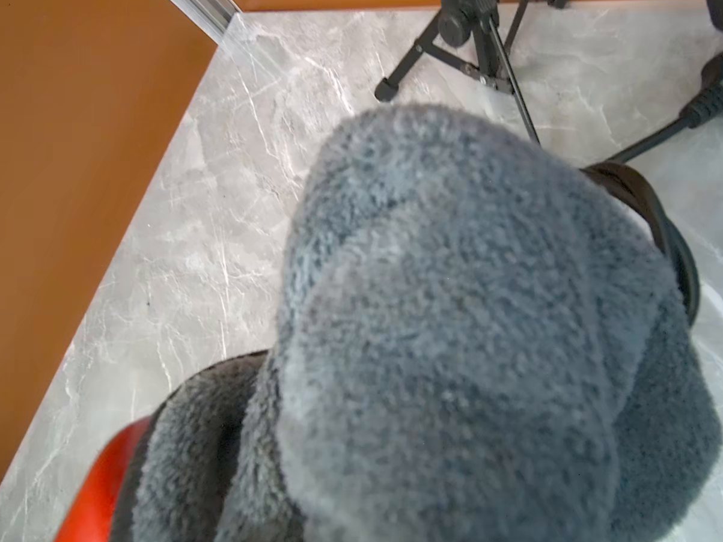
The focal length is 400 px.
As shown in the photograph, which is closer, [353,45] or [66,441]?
[353,45]

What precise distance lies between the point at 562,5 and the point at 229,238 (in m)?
0.34

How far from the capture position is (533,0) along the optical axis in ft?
0.97

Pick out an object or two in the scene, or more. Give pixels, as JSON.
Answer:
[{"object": "grey cloth", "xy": [466, 360]}]

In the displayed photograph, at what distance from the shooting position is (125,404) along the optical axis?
0.41 metres

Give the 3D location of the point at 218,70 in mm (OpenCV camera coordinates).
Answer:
(-167, -224, 492)

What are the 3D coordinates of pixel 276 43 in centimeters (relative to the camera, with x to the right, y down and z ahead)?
(-9.1, -23.6, 44.9)

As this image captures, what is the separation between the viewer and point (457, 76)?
317 millimetres

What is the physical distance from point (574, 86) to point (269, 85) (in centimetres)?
30.7

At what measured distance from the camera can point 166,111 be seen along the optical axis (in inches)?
21.37

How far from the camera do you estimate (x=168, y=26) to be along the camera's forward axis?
51.5 cm

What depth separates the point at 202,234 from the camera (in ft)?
1.40

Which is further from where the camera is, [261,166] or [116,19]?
[116,19]

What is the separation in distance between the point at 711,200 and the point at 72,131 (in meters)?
0.59

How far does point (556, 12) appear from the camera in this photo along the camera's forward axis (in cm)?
28.6

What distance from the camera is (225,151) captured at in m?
0.44

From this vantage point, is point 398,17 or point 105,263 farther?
point 105,263

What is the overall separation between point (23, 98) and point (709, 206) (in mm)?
597
